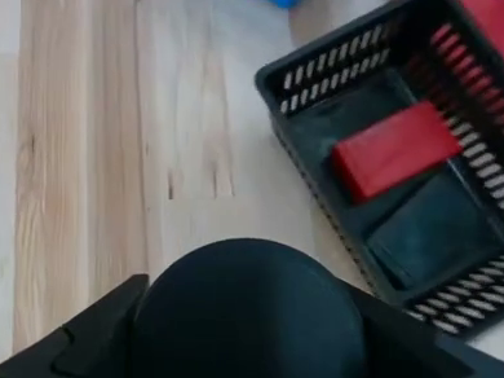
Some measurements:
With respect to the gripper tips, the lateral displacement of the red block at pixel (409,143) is 10.8 cm to the right.
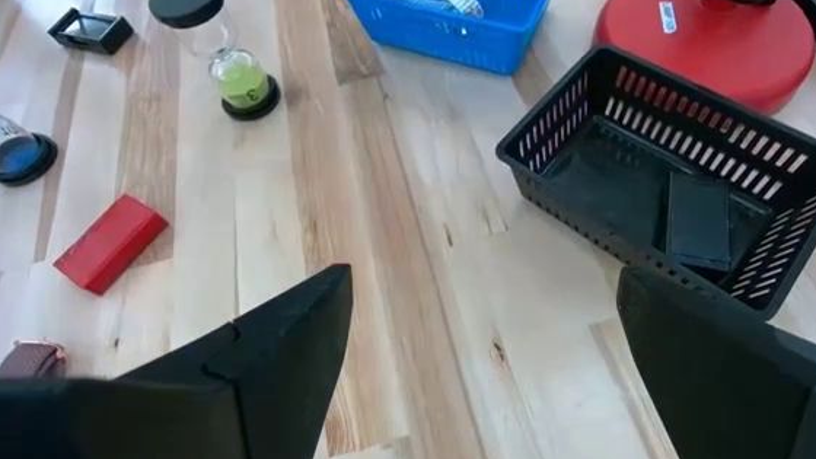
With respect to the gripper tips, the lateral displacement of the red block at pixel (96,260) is 23.2 cm to the left.
